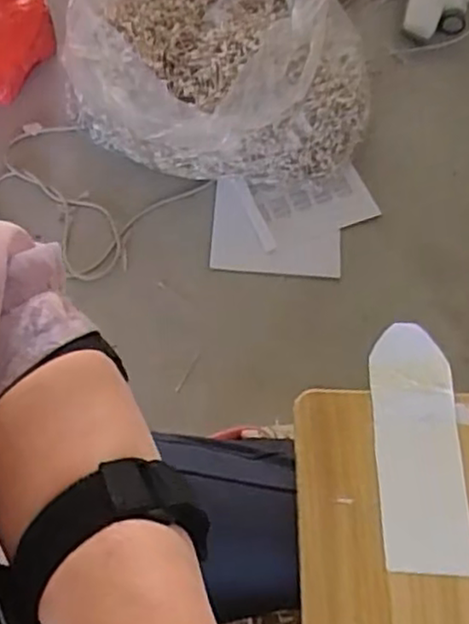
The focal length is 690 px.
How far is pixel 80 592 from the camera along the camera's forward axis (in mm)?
225

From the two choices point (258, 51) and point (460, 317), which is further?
point (460, 317)

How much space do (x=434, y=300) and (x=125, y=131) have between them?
59.6cm

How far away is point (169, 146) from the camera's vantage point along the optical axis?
3.668ft

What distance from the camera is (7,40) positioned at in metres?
1.217

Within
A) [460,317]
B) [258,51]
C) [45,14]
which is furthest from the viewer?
[45,14]

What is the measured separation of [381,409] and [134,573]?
1.205 feet

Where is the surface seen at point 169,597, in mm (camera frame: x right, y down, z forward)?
(-20, 84, 213)

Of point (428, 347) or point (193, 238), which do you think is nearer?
point (428, 347)

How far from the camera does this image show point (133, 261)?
116.2 centimetres

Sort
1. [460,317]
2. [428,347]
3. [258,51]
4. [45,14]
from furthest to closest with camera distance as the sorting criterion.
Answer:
[45,14], [460,317], [258,51], [428,347]

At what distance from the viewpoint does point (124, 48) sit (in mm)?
1099

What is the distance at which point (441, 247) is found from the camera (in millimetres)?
1231

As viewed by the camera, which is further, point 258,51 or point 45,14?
point 45,14

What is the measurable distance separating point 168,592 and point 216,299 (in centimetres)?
94.3

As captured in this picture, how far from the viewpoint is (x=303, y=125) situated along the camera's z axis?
1143mm

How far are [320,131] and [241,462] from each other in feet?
2.437

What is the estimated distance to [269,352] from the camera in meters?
1.126

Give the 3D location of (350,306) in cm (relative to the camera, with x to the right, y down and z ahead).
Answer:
(18.7, -1.1, 113.9)

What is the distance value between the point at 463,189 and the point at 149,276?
60.6 cm

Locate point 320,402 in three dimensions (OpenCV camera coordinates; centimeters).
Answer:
(6.7, 7.0, 56.1)

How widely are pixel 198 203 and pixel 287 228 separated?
16.2 centimetres

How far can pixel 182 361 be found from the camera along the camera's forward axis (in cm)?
112.2
